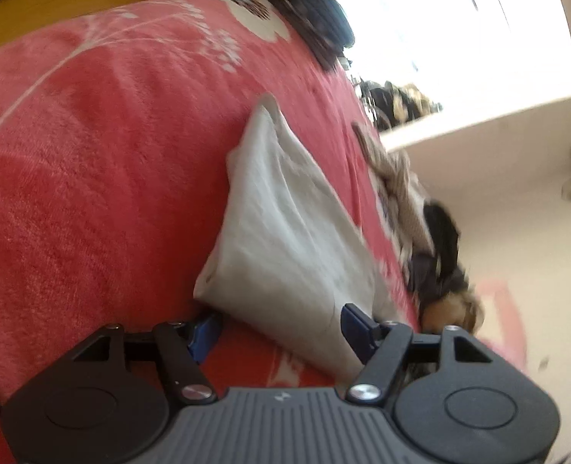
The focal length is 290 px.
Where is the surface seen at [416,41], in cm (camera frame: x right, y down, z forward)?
(150.0, -220.2, 249.5)

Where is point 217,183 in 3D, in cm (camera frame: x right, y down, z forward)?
(-4.3, -3.1, 17.4)

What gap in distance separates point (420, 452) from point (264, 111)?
21.3 cm

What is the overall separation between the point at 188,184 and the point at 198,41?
15.5 centimetres

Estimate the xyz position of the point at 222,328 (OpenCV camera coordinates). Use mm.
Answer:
(-33, 50, 140)

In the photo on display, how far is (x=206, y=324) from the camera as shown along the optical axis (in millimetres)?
113

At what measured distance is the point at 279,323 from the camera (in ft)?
0.516

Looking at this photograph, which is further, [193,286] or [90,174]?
[193,286]

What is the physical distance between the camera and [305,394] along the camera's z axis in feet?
0.194

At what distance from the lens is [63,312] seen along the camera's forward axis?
0.079 m

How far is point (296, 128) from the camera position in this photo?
319 mm

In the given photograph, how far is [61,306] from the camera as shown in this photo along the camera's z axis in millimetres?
79

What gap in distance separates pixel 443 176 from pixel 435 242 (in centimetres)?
158.5

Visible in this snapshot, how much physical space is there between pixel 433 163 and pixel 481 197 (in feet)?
1.973

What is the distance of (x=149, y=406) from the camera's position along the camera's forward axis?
0.168 ft

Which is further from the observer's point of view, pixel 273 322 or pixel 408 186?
pixel 408 186

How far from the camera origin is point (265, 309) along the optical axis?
0.485 ft

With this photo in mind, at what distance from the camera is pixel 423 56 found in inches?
102.05

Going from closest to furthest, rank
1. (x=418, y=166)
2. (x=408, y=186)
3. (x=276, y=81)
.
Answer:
(x=276, y=81) → (x=408, y=186) → (x=418, y=166)

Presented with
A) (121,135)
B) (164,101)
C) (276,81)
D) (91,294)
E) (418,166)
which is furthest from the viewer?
(418,166)

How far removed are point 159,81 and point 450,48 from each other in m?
3.697

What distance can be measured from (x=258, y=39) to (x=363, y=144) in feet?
1.392

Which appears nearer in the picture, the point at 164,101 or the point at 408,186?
the point at 164,101
